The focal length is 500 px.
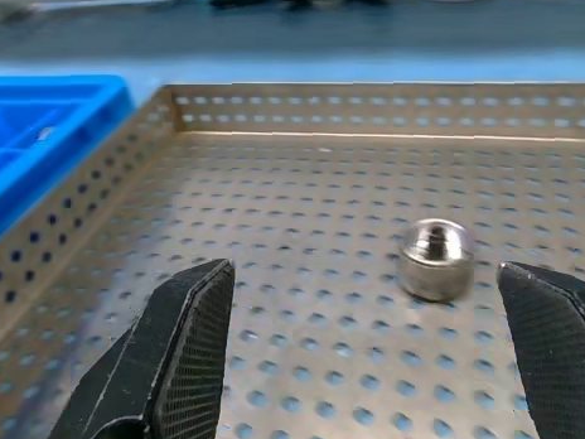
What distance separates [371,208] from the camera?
0.923 ft

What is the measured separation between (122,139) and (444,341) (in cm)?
23.3

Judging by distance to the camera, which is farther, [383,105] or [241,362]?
[383,105]

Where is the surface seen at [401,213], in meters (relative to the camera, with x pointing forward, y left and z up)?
(0.274, -0.061, 0.003)

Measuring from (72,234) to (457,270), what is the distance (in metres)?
0.21

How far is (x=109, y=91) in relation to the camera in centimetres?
32.8

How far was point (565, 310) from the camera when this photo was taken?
0.08 m

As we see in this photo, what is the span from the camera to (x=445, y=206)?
27.3 centimetres

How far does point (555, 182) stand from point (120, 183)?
26.4 cm

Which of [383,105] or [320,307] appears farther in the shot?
[383,105]

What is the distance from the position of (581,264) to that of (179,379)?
0.22m

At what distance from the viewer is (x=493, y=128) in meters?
0.32

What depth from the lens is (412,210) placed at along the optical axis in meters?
0.28

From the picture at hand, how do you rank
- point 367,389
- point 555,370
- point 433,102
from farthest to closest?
point 433,102 > point 367,389 > point 555,370

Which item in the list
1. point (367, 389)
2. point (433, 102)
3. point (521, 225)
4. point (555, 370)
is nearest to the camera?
point (555, 370)

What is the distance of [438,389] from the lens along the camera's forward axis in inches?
7.43

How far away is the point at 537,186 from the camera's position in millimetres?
276

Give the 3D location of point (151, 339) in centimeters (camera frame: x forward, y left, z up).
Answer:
(7.0, 2.0, -1.7)

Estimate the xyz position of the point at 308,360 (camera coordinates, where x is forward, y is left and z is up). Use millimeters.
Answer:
(207, -7, -59)

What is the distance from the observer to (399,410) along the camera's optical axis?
0.604 ft

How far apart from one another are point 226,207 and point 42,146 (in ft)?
0.35

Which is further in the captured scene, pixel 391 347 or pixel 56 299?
pixel 56 299

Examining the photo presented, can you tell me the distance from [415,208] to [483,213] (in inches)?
1.43
